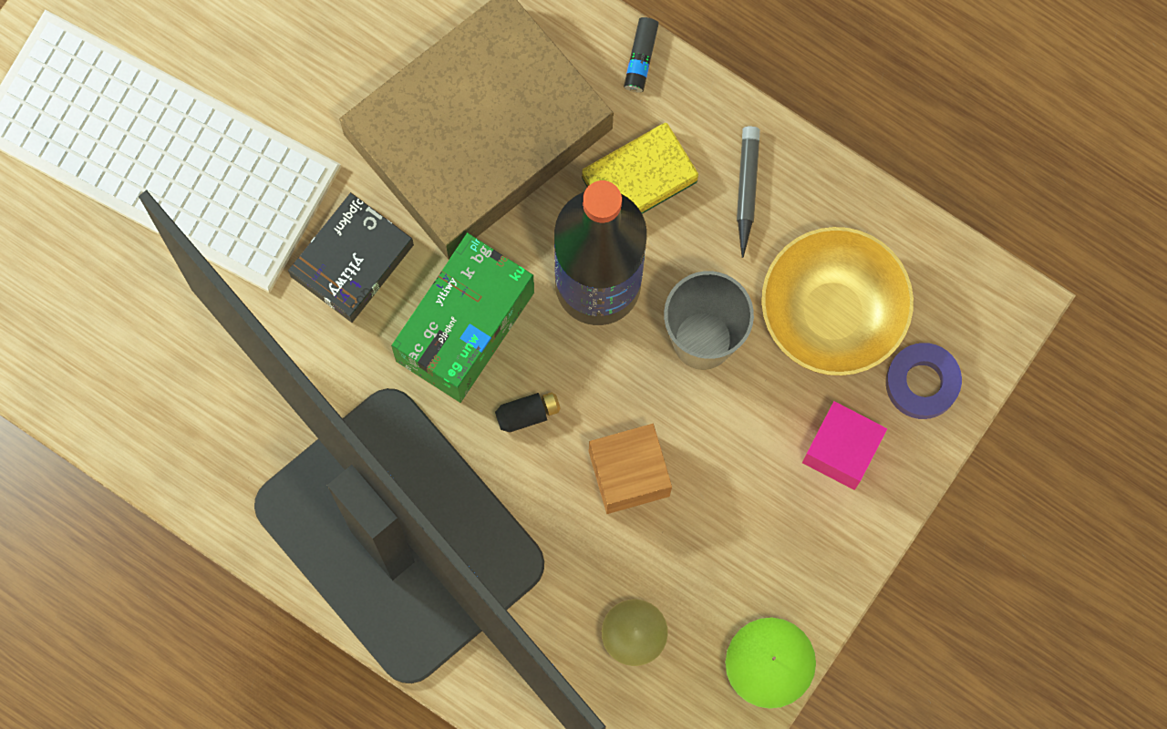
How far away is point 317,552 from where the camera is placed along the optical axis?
2552mm

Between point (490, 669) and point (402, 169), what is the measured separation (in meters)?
0.439

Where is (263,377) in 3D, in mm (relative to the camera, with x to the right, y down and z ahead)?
(-280, 12, 2591)

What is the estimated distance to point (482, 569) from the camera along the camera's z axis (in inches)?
100.40

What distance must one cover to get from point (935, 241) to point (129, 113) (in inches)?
28.40

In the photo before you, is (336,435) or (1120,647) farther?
(1120,647)

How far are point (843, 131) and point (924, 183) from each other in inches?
4.44

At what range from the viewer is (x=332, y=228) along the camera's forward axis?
8.493 feet

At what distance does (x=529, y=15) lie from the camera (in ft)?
8.527

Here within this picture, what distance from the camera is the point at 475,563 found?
255.1 centimetres

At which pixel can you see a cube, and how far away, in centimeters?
(630,468), 252.0 centimeters

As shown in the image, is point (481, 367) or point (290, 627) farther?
point (290, 627)

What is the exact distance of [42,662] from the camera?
10.986 feet

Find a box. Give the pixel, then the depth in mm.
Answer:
(463, 317), 2528 mm

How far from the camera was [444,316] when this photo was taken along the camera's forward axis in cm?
252.8

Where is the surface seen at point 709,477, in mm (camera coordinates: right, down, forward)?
(110, 99, 2577)

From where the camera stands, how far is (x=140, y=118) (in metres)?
2.618

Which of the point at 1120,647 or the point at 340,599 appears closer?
the point at 340,599

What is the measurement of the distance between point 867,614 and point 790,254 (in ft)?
2.894
